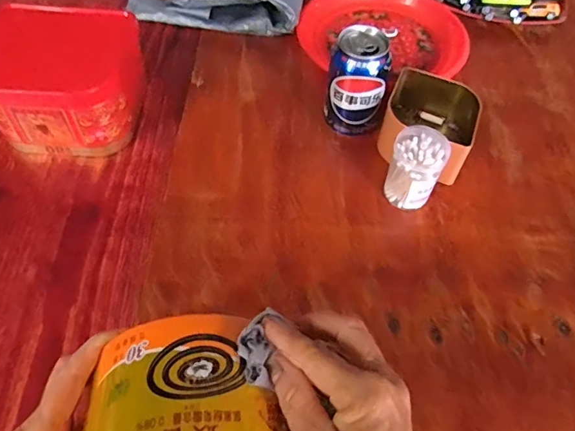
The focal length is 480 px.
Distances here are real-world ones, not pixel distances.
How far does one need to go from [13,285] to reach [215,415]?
0.294 m

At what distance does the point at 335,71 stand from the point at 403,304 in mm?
246

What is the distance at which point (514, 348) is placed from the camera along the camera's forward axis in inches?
16.70

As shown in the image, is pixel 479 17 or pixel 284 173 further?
pixel 479 17

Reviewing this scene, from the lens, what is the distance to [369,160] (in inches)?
21.45

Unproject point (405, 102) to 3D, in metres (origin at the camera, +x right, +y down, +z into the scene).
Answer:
(0.145, -0.140, 0.587)

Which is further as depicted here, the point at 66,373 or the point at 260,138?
the point at 260,138

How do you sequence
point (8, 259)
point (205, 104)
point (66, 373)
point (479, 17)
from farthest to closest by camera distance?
point (479, 17), point (205, 104), point (8, 259), point (66, 373)

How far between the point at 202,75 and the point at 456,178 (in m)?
0.337

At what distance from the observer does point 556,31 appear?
688 millimetres

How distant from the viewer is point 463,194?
51.6 cm

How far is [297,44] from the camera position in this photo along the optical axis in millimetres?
647

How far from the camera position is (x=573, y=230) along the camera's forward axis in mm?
490

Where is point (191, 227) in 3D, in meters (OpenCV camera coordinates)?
(-0.096, 0.011, 0.489)

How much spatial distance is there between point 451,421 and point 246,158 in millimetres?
320

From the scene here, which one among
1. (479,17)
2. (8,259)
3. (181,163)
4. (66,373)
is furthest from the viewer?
(479,17)

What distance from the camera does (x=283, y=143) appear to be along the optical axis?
0.550 metres

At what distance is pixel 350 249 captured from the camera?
475 millimetres

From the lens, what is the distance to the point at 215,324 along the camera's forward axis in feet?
0.967

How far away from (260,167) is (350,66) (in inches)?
5.58

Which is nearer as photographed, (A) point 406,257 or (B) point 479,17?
(A) point 406,257

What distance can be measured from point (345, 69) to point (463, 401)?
32.7 centimetres

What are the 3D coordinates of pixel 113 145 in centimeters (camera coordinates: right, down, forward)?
(-19.3, -7.8, 53.9)
